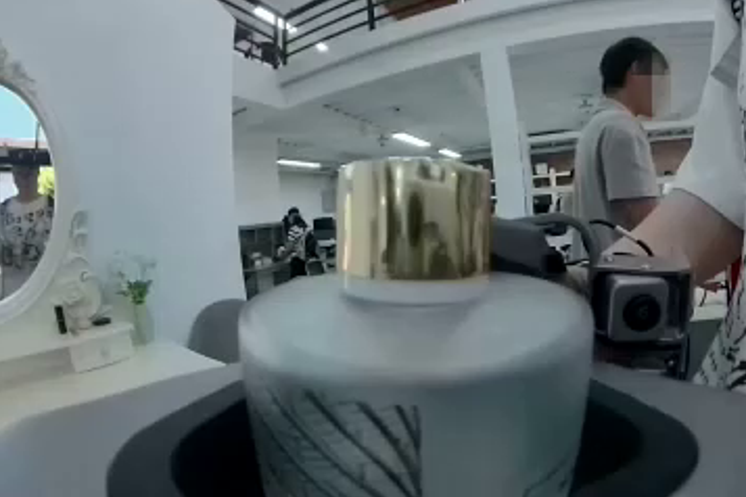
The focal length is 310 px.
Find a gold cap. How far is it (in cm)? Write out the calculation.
Location: (416, 218)
Edge pixels: (414, 159), (414, 278)
Apparent span = 278 − 159 = 119 px
Real span ≈ 2.6 cm
Distance from the camera = focal length × real span ÷ apparent span = 310 × 2.6 ÷ 119 = 6.8 cm
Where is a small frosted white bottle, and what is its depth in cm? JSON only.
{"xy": [416, 389], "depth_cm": 5.0}
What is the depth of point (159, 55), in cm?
89.3
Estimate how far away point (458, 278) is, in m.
0.07
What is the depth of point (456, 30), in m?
2.65
